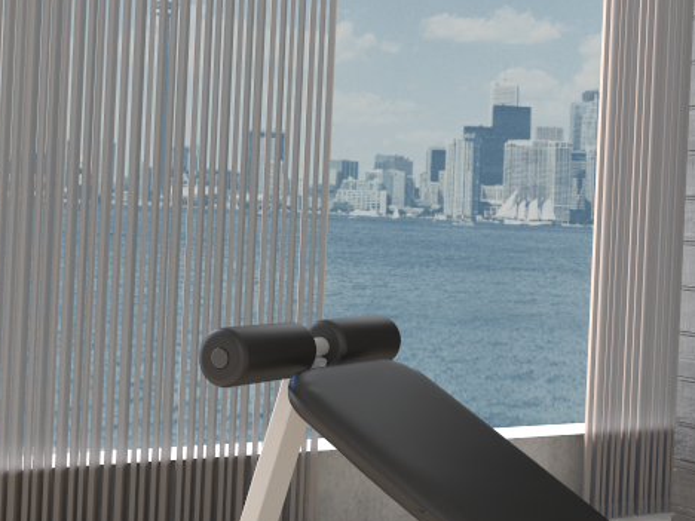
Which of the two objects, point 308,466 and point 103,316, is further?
point 308,466

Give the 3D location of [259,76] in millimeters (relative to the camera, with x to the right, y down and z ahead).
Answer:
(-228, -482, 3486)

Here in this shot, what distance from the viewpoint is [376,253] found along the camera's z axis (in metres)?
32.8

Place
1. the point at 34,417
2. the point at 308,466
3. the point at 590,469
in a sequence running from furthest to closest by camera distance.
the point at 590,469 > the point at 308,466 > the point at 34,417

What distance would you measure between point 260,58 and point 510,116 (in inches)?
1165

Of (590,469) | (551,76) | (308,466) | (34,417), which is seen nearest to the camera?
(34,417)

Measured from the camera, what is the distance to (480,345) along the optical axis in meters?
32.8

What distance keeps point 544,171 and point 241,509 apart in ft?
97.4

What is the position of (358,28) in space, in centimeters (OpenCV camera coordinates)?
(29, -574, 3272)

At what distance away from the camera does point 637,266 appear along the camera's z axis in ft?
13.6

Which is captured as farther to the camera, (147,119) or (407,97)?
(407,97)

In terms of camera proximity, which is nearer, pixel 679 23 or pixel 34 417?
pixel 34 417

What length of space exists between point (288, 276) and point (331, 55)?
2.00 feet

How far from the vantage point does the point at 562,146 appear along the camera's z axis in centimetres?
3256

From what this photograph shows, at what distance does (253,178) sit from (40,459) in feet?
2.86

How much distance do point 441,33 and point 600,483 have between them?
29.2m

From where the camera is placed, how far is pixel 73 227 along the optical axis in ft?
10.8

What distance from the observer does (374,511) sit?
380 centimetres

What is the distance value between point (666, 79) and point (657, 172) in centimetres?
30

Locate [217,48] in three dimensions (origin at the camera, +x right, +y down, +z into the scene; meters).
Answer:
(-0.33, -0.55, 3.43)

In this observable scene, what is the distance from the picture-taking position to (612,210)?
4.09 metres

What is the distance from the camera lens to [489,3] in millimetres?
32563

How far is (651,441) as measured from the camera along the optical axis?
13.8ft
